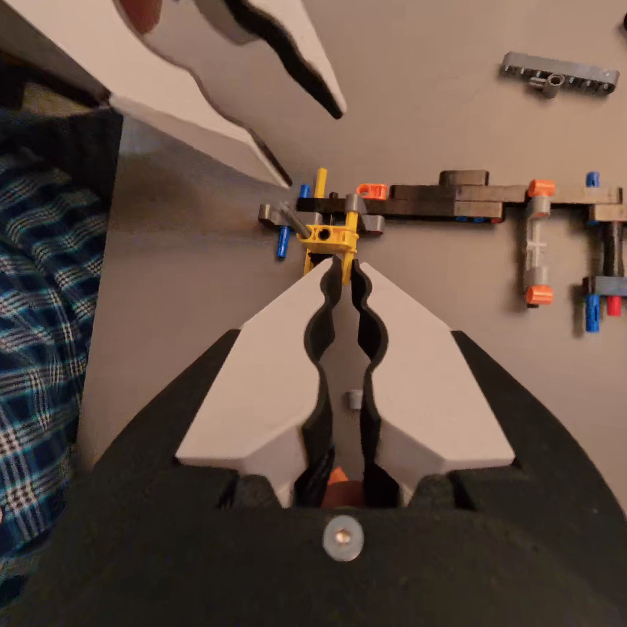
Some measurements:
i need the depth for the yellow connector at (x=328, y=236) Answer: 14.3 centimeters
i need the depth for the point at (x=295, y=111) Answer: 19.9 centimeters
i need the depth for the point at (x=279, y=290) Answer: 18.5 centimeters
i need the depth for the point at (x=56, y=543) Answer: 5.8 centimeters
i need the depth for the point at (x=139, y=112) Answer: 11.9 centimeters
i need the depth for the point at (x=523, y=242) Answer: 15.5 centimeters
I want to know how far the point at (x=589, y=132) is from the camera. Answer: 15.4 centimeters
